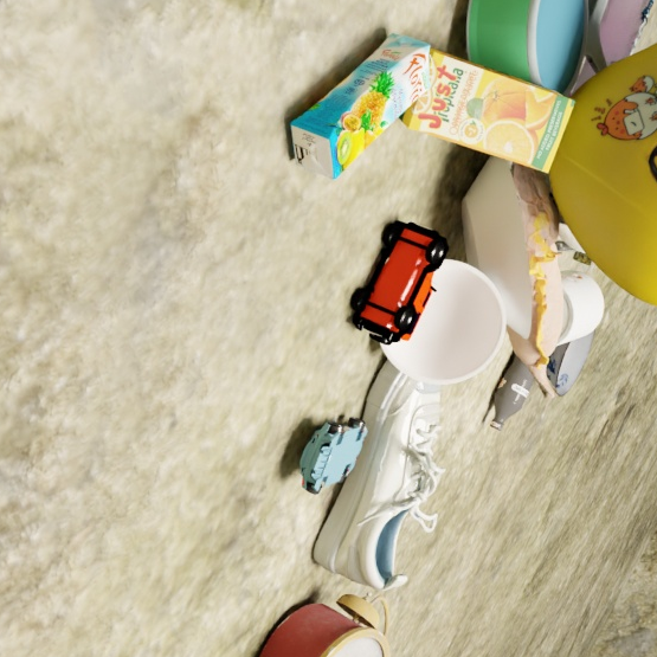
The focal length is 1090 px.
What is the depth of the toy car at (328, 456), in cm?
90.9
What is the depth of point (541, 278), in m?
1.022
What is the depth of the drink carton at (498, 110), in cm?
81.9
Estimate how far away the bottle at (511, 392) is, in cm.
129.9
